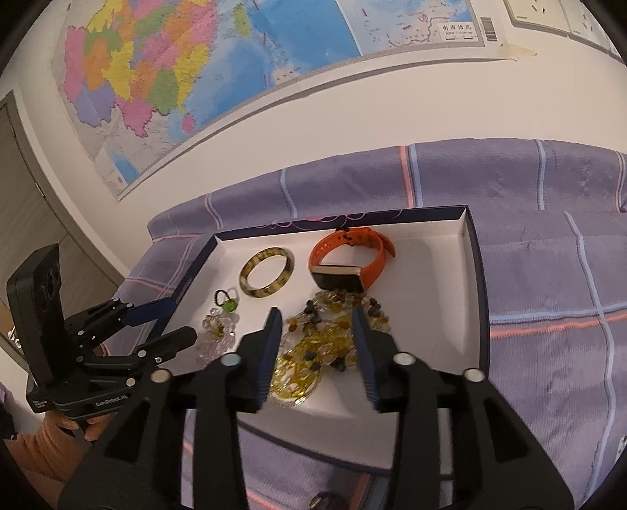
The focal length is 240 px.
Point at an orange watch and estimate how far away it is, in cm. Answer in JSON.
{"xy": [332, 277], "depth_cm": 18.5}
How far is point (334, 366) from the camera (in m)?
0.147
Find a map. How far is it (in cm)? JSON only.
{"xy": [149, 92], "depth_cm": 26.7}
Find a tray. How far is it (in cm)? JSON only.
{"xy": [430, 291], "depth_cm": 16.4}
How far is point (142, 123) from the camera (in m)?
0.324
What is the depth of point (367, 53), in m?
0.180
